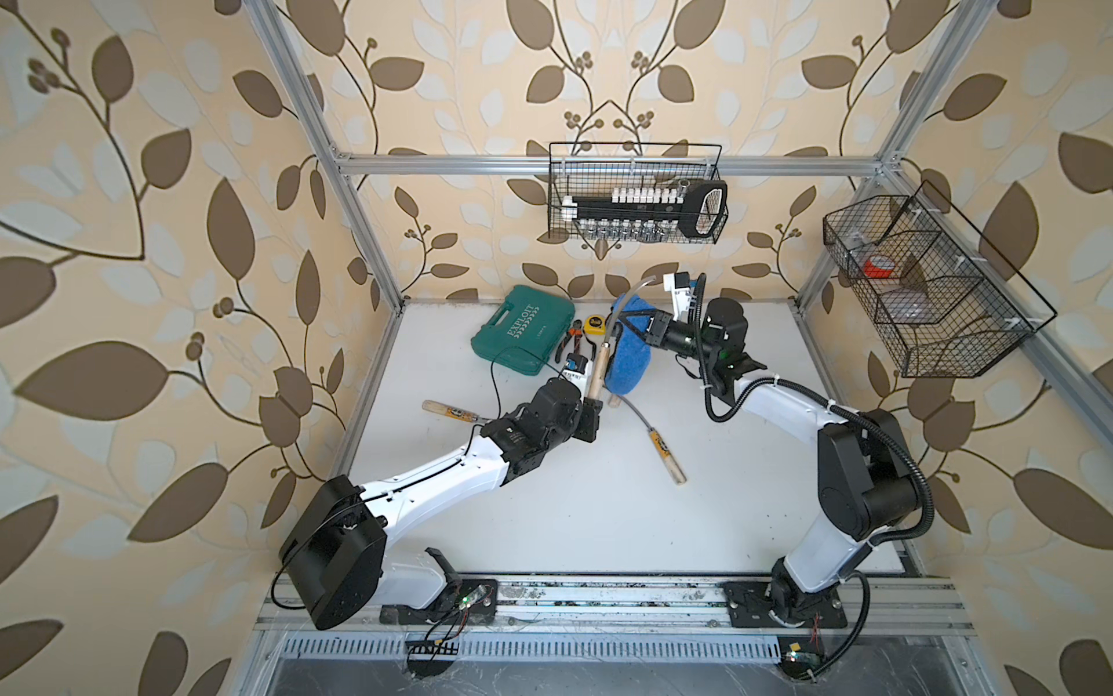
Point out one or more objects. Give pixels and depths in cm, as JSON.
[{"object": "green plastic tool case", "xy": [526, 333], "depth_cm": 109.1}, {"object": "black socket bit holder", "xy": [695, 210], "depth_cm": 85.3}, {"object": "red item in basket", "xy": [873, 271], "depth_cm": 82.6}]
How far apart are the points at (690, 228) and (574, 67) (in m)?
0.378
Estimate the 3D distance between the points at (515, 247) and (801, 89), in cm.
70.7
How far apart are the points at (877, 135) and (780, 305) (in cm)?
46.9
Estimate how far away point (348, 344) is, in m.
1.021
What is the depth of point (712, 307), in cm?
69.5
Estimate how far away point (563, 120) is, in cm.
87.8
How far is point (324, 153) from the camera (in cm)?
90.4
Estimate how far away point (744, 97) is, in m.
0.843
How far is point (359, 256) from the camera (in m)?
1.100
